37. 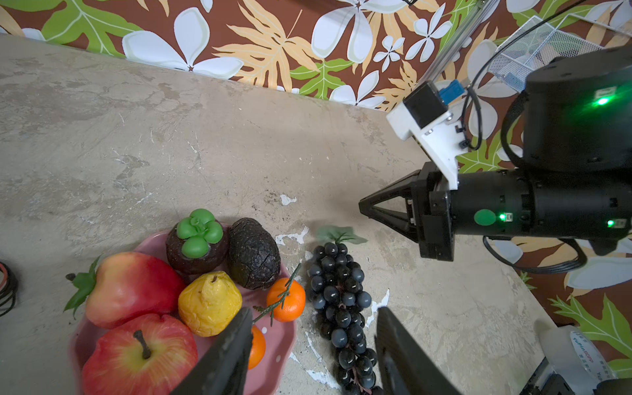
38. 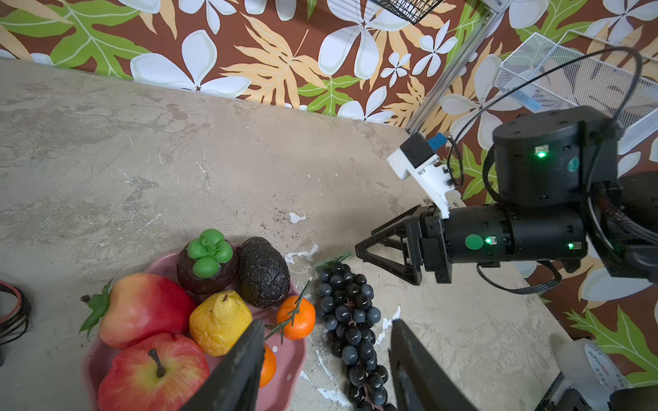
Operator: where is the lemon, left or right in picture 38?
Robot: left
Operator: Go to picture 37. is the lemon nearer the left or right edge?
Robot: left
